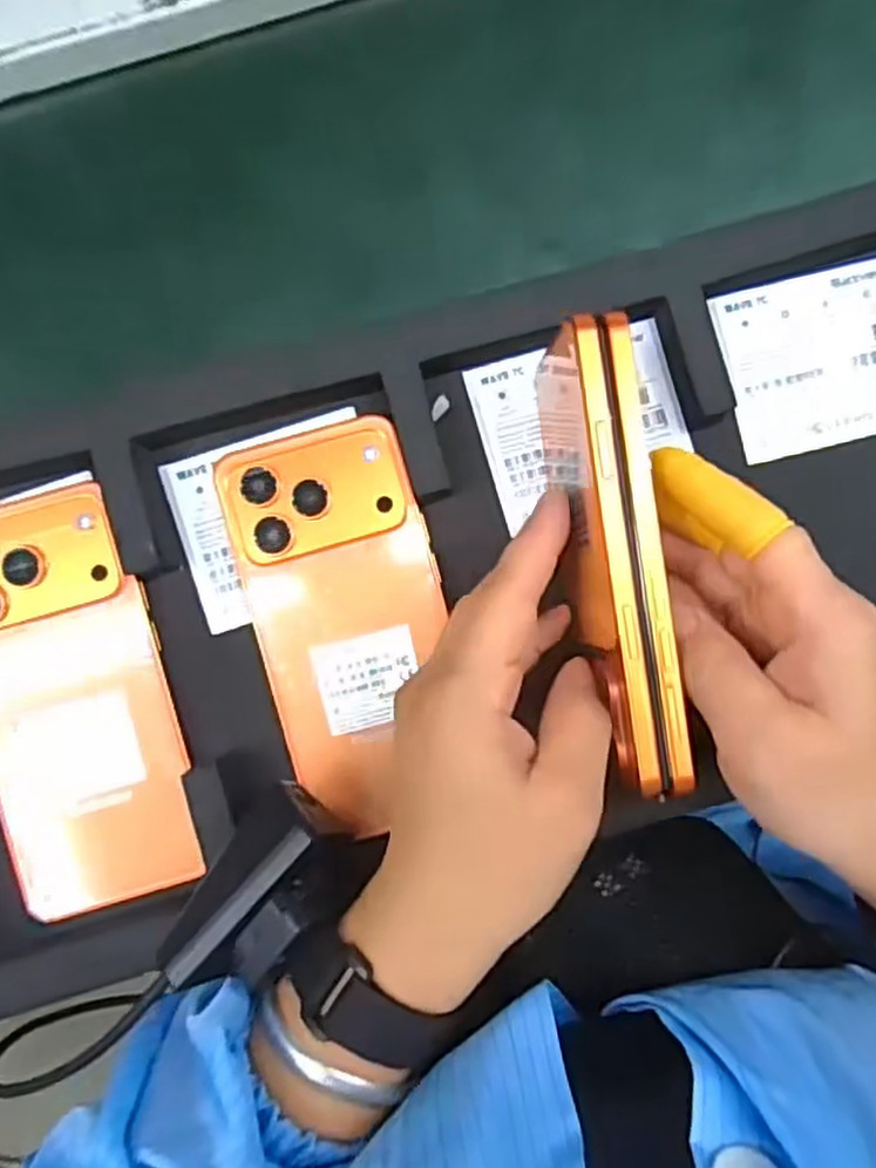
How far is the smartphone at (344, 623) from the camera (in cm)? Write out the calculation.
Opposite edges: (277, 439), (384, 828)
Actual size across the line of sight ≈ 16.4 cm
Size in pixels = √((384 - 277)² + (828 - 439)²) = 403 px
Focal length ≈ 810 px
Depth = focal length × actual size / size in pixels = 810 × 16.4 / 403 = 33.0 cm
